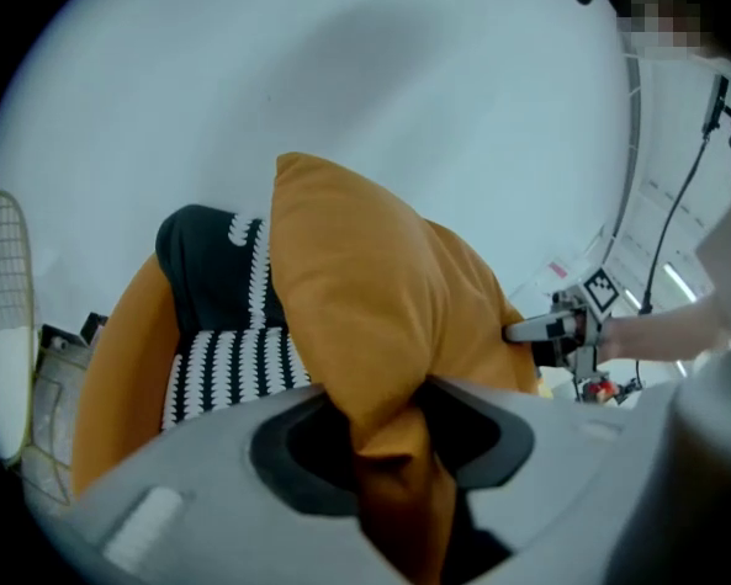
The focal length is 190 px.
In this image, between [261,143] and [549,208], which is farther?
[549,208]

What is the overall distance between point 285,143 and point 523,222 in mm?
1266

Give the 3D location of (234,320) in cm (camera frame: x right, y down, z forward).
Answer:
(-43.0, 9.4, 55.3)

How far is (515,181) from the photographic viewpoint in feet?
2.116

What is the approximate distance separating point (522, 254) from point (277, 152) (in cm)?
158.5

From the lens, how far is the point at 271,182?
0.465m

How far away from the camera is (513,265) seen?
3.880ft

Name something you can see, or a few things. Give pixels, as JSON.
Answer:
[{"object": "pillow", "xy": [377, 307]}]

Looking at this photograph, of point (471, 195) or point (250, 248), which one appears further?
point (471, 195)

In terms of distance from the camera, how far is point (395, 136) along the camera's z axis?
0.450 meters

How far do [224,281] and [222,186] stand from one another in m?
0.276

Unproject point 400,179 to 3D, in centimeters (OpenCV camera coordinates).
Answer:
(11.0, -38.2, 55.7)

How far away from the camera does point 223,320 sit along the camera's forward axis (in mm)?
549

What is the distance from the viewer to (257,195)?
0.473 metres

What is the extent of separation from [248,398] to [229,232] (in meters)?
0.472

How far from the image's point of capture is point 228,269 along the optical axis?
501mm

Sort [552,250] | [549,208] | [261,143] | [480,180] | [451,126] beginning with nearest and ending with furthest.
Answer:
1. [261,143]
2. [451,126]
3. [480,180]
4. [549,208]
5. [552,250]

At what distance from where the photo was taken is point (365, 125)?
412 millimetres
